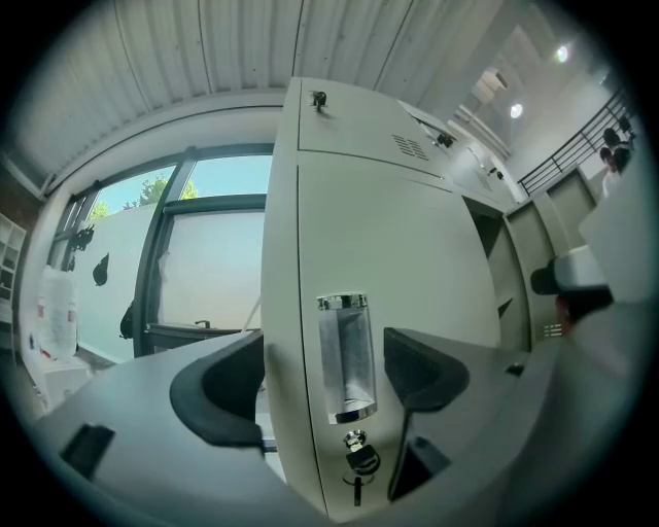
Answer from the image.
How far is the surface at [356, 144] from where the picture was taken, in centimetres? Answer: 20.3
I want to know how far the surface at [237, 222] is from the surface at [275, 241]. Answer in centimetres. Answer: 96.1
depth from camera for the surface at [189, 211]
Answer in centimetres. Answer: 82.8
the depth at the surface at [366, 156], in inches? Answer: 7.7
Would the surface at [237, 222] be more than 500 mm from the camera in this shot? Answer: yes
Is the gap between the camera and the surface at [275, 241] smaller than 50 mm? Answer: no
